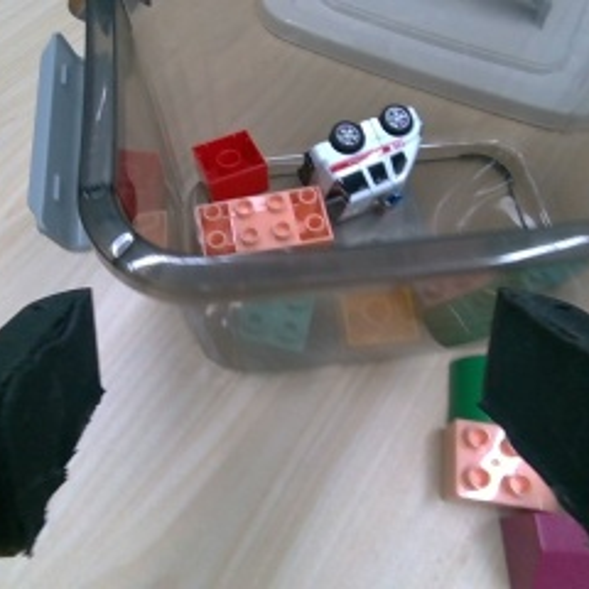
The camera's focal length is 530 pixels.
Is the bin located at [568, 202] neither right of the centre nor in the exact middle of the photo?
Options: no | yes

no

If you were moving the bin located at [568, 202] instead, would you move it left or right, as the camera sees it, to put it dead centre?
Options: left | right

left

